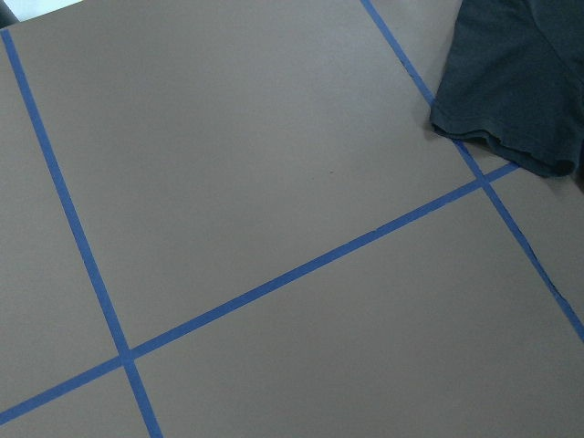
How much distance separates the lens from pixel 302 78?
48.3cm

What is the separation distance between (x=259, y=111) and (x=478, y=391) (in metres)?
0.358

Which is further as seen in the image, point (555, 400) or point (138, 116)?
point (138, 116)

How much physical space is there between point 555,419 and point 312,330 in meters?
0.241

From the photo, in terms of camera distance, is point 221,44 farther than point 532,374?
Yes

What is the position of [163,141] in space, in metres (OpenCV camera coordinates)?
(-0.138, -0.085, 0.454)

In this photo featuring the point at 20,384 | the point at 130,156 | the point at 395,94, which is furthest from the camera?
the point at 395,94

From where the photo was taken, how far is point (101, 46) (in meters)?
0.482

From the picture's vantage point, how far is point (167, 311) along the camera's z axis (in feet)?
1.331

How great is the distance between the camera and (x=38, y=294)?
1.327ft

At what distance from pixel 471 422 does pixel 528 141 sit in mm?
302

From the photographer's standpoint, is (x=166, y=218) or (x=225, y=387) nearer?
(x=225, y=387)

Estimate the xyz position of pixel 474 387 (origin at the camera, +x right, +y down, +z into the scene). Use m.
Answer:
(0.171, 0.156, 0.399)

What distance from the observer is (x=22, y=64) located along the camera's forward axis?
47.2cm

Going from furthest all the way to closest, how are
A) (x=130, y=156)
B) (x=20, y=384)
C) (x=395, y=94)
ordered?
(x=395, y=94), (x=130, y=156), (x=20, y=384)

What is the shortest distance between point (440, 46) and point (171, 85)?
318 millimetres

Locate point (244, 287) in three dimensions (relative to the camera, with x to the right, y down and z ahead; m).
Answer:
(-0.047, 0.065, 0.415)

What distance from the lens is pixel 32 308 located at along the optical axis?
0.401 meters

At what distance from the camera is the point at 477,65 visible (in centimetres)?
49.3

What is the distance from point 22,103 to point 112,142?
0.366 feet

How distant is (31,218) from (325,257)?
0.297 metres

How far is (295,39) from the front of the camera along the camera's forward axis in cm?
49.7

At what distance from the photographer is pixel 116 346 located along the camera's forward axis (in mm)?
395
